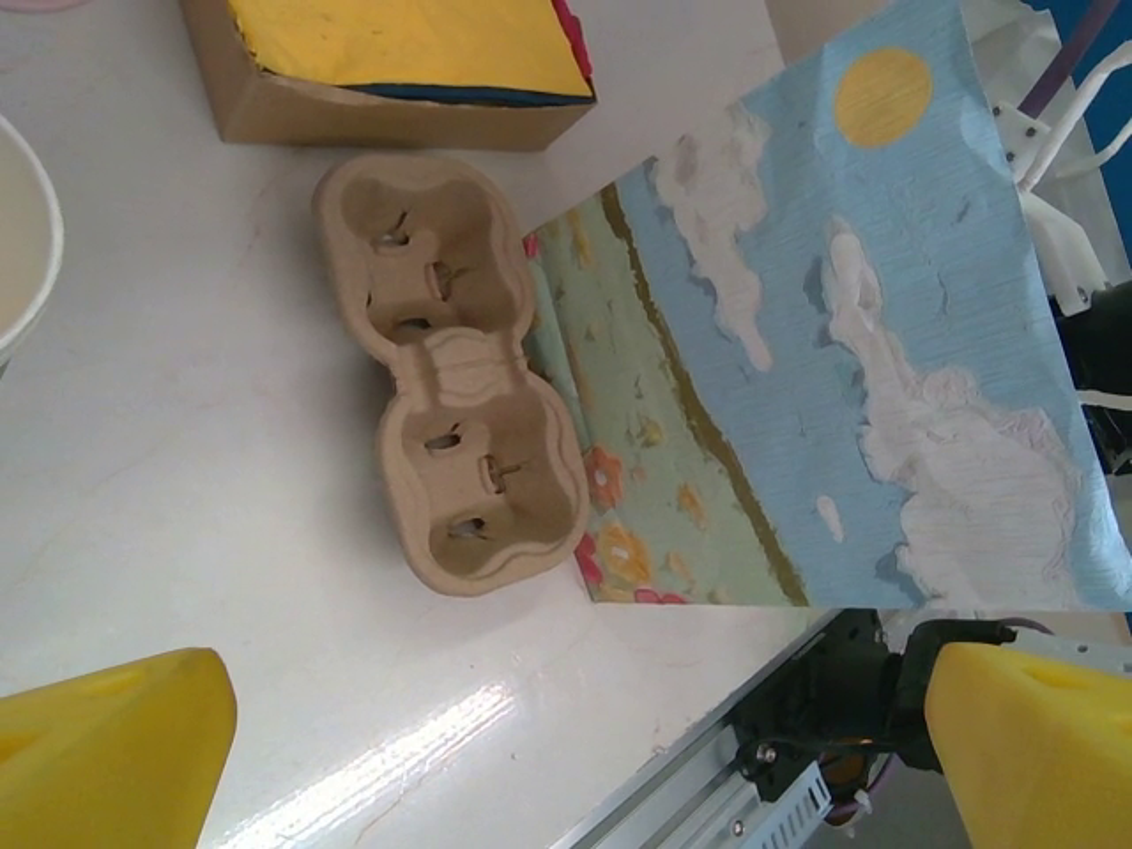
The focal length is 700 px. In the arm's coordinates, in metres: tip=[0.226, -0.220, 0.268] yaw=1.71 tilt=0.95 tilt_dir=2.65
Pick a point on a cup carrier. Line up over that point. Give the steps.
Cup carrier: pixel (451, 416)
Spot straight below the gripper: (190, 638)
Gap right in the picture ≈ 0.097 m
Gap up in the picture ≈ 0.103 m
Picture right, in the arm's axes = (cos(yaw), sin(yaw)) = (cos(1.71), sin(1.71)) = (-0.139, 0.990)
Picture up, in the arm's axes = (-sin(yaw), cos(yaw)) = (-0.990, -0.139)
Move = gap right × picture right + gap up × picture up = 0.097 × (-0.139, 0.990) + 0.103 × (-0.990, -0.139) = (-0.115, 0.082) m
Goal = tip + move = (0.226, -0.220) + (-0.115, 0.082) = (0.111, -0.138) m
Distance to move = √((-0.115)² + 0.082²) = 0.141 m
Lined up to begin with (within 0.02 m)? 0.141 ≥ 0.02, so no
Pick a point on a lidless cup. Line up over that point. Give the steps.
Lidless cup: pixel (18, 230)
Spot straight below the gripper: (190, 638)
Gap right in the picture ≈ -0.075 m
Gap up in the picture ≈ 0.105 m
Picture right, in the arm's axes = (cos(yaw), sin(yaw)) = (cos(1.71), sin(1.71)) = (-0.139, 0.990)
Picture up, in the arm's axes = (-sin(yaw), cos(yaw)) = (-0.990, -0.139)
Move = gap right × picture right + gap up × picture up = -0.075 × (-0.139, 0.990) + 0.105 × (-0.990, -0.139) = (-0.094, -0.089) m
Goal = tip + move = (0.226, -0.220) + (-0.094, -0.089) = (0.132, -0.309) m
Distance to move = √((-0.094)² + (-0.089)²) = 0.129 m
Lined up to begin with (within 0.02 m)? 0.129 ≥ 0.02, so no
